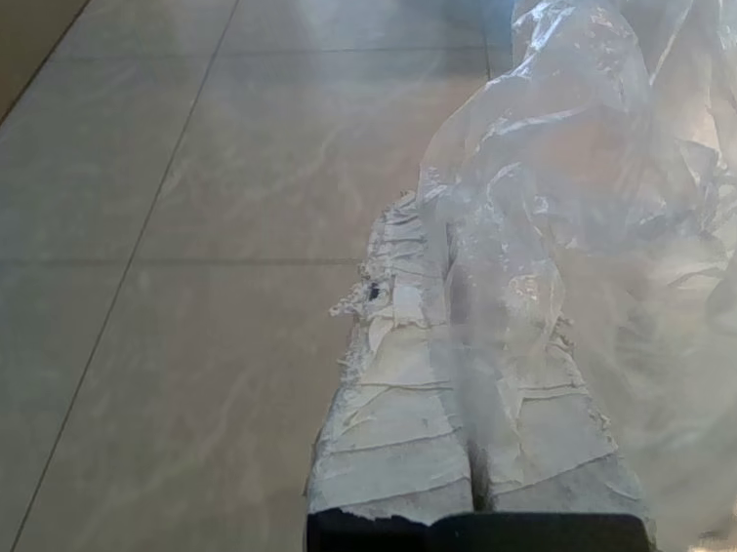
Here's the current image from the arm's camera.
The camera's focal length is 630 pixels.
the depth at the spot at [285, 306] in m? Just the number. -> 0.94
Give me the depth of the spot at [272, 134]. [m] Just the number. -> 1.21
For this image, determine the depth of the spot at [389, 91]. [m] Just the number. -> 1.26
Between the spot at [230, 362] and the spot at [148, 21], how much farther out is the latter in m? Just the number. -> 0.63
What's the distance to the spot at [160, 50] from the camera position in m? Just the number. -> 1.44
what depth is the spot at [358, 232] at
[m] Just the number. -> 1.02
